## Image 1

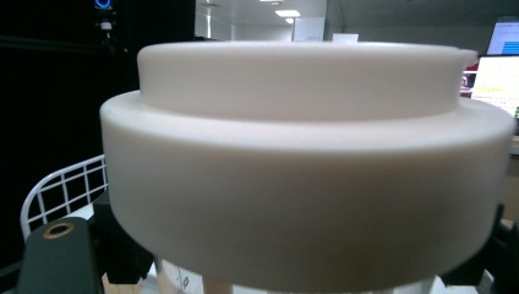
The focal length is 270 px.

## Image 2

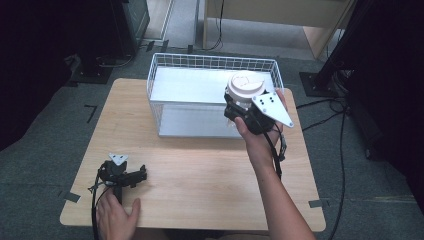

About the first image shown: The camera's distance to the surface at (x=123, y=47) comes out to 1.23 m.
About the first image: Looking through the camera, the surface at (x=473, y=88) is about 1.57 m away.
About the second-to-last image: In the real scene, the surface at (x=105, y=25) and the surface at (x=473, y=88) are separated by 2.01 m, point to point.
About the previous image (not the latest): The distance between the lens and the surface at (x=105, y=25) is 1.19 m.
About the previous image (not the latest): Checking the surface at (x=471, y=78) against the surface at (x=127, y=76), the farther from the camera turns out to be the surface at (x=471, y=78).
